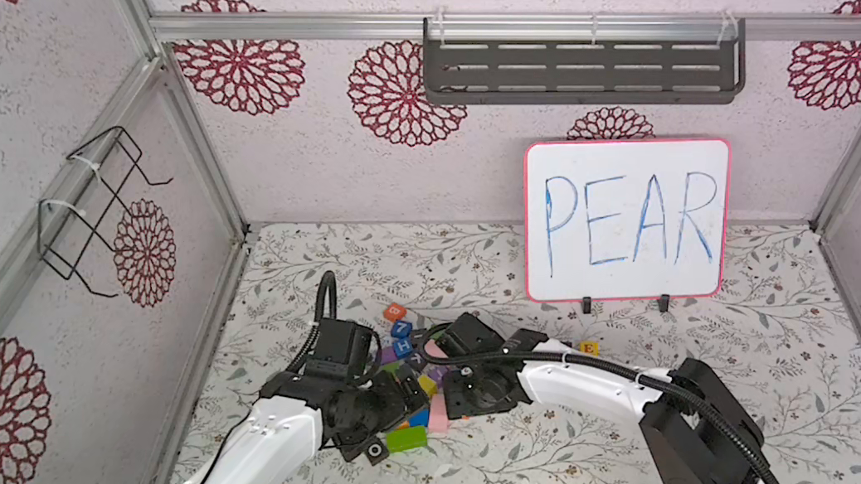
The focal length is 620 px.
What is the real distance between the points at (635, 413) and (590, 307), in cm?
51.5
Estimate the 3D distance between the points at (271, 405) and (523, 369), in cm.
26.7
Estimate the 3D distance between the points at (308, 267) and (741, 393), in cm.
80.7
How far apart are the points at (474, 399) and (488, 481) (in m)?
0.147
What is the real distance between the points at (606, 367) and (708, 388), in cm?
10.2
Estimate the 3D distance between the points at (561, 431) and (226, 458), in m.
0.550
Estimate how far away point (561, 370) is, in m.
0.670
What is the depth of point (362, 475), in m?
0.914
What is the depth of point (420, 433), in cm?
96.2
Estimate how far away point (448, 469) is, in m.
0.916
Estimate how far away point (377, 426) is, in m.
0.776
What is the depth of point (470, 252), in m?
1.201
